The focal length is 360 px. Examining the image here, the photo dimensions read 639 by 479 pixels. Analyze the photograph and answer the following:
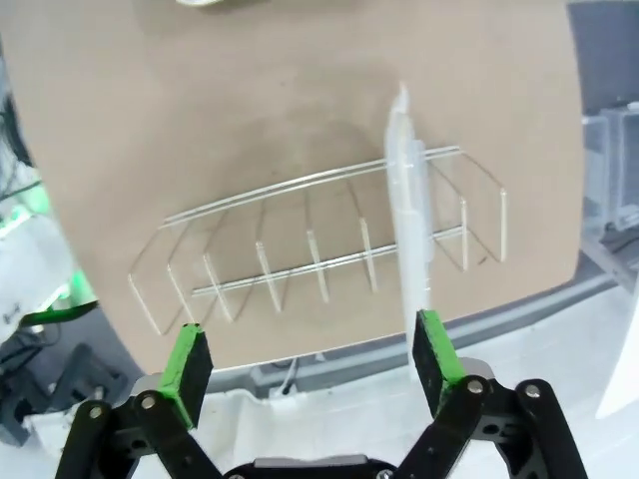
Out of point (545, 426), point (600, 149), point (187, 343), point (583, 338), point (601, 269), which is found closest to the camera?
point (545, 426)

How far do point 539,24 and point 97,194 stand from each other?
494 mm

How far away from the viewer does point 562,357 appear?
4.357 feet

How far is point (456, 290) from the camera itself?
396 mm

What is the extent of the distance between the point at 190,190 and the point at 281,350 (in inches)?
8.66

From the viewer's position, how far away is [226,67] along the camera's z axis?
293 mm

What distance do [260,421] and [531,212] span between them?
5.290 feet

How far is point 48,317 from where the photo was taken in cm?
49.8

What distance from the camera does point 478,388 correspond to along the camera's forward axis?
9.0 cm

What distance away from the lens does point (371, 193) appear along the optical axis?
346mm

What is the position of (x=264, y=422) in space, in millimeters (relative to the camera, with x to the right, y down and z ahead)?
(-289, 853, 1598)

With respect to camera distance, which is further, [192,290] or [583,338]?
[583,338]

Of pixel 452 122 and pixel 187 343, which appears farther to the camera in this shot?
pixel 452 122

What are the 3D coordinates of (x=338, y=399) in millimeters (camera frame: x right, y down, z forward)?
(72, 729, 1618)

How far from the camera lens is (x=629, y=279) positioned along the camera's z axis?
22.47 inches

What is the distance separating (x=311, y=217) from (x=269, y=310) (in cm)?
12.3

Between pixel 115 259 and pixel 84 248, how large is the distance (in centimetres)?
4.5

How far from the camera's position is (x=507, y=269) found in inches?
15.19

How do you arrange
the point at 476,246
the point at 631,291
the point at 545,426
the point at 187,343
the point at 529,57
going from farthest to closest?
the point at 631,291
the point at 476,246
the point at 529,57
the point at 187,343
the point at 545,426

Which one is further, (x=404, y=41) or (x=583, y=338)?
(x=583, y=338)

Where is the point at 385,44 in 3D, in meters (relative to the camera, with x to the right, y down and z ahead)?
(0.055, -0.180, 0.286)

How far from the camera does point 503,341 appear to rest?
5.025 feet
